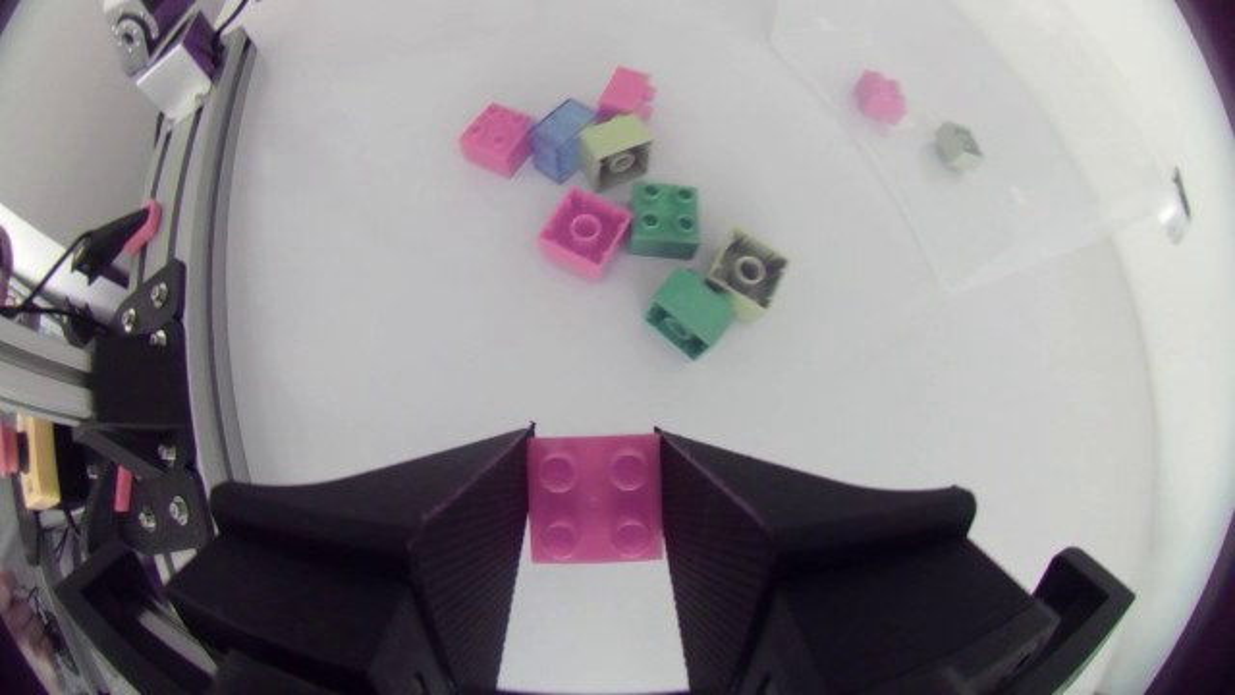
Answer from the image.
[INFO] estimated width of the green brick at pixel (666, 203): 29 millimeters.
[INFO] camera-to-green brick at pixel (666, 203) distance: 199 millimeters.
